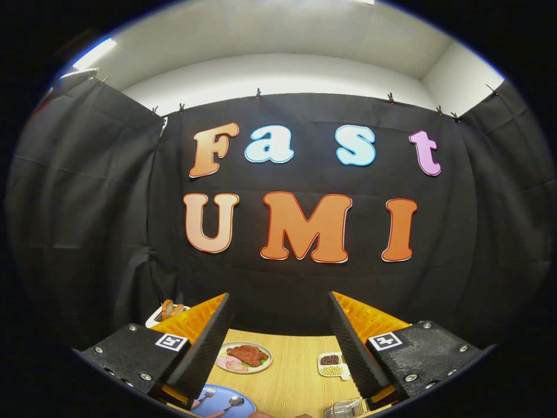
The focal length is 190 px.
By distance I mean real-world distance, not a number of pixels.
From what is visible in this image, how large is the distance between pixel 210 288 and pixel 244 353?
419 mm

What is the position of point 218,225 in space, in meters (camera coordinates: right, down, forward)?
(-0.263, 0.082, 0.809)

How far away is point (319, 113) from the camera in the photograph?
802 mm

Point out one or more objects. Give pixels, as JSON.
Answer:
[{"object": "wooden table", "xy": [292, 379]}, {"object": "wire cutlery holder", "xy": [346, 409]}, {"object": "blue plate", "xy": [222, 403]}]

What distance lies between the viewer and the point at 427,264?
62.1cm

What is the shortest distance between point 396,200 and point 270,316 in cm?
78.3

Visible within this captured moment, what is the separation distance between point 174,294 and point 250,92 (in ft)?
4.540

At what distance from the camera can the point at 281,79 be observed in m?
0.896

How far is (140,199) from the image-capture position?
2.726 feet

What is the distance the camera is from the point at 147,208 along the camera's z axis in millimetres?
863

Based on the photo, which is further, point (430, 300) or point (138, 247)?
point (138, 247)

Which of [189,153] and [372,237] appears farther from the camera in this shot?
[189,153]

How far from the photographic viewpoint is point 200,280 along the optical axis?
80.0cm

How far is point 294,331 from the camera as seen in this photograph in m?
0.679

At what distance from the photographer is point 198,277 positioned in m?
0.805

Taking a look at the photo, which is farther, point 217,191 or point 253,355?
point 217,191

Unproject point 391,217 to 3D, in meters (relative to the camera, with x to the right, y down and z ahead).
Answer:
(0.458, 0.035, 0.680)

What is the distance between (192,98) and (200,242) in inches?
41.92
